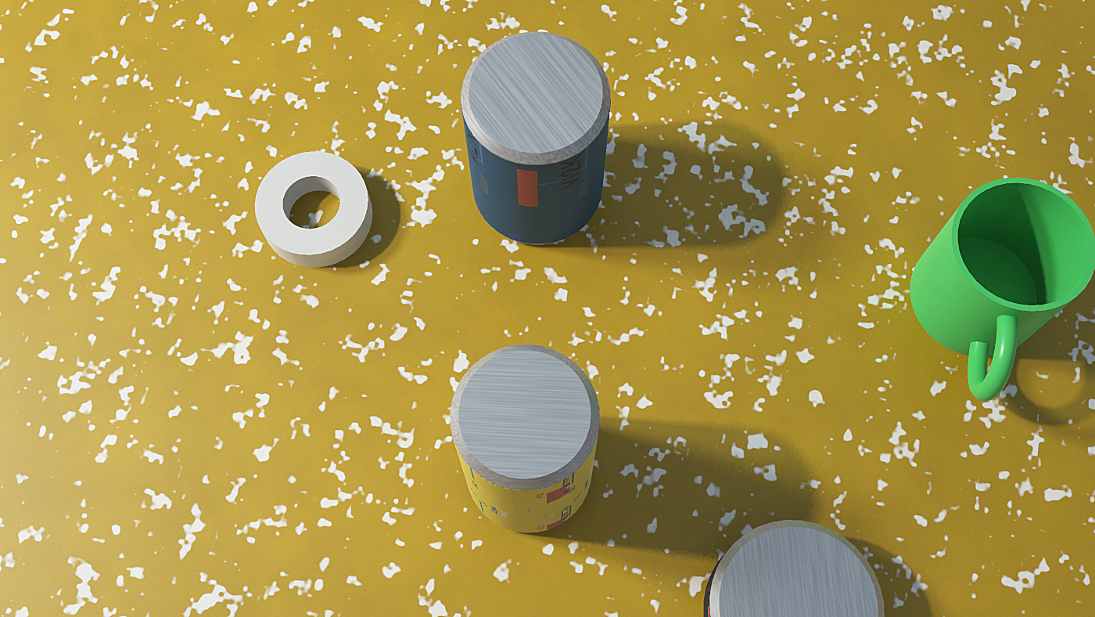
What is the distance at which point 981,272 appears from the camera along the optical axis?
691mm

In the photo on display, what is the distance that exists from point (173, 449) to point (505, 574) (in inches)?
7.47

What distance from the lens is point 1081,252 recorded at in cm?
63.0

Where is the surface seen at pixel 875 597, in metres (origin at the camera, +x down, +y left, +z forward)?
(0.140, -0.159, 0.602)

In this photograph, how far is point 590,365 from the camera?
67.8cm

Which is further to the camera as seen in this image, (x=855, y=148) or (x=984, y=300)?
(x=855, y=148)

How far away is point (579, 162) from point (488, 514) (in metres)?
0.183

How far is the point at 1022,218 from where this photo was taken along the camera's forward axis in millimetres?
663

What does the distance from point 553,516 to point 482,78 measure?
0.218 metres

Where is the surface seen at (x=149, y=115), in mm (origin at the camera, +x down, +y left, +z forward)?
(-113, 233, 729)

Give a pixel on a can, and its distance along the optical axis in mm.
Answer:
(536, 135), 601 mm

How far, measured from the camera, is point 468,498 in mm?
653

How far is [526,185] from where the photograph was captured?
62.4 centimetres

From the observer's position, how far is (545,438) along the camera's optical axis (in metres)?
0.539

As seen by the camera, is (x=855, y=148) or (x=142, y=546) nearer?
(x=142, y=546)

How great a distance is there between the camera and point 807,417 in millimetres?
668

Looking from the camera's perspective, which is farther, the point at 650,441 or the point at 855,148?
the point at 855,148

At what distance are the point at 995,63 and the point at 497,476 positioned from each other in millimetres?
415
